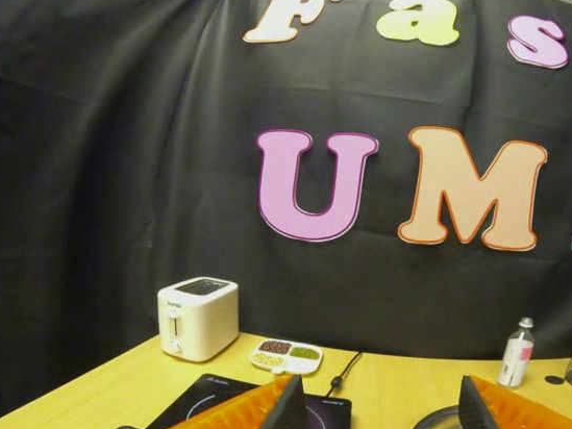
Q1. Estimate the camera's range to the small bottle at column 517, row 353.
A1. approx. 0.49 meters

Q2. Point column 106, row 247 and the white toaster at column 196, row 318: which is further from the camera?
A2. point column 106, row 247

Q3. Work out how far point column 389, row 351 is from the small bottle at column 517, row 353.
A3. approx. 0.32 meters

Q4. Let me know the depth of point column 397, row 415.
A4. approx. 0.45 meters

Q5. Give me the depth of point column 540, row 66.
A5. approx. 0.59 meters

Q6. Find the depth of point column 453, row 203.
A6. approx. 0.66 meters

